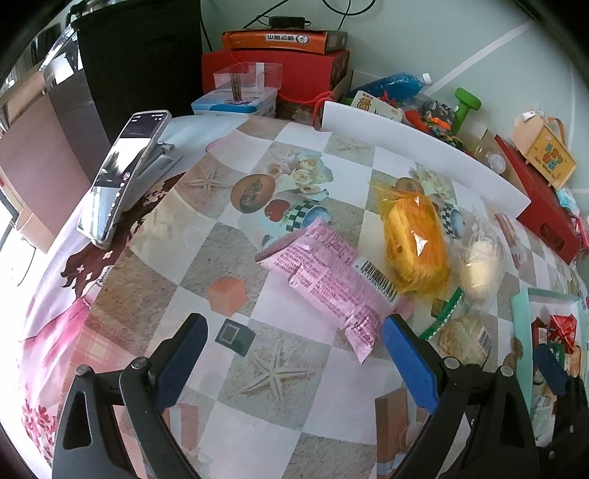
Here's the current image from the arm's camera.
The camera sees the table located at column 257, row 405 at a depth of 12.5 cm.
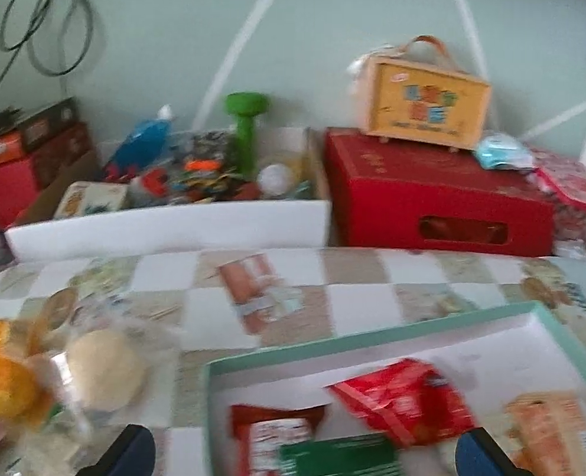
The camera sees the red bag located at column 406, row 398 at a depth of 17.0 cm.
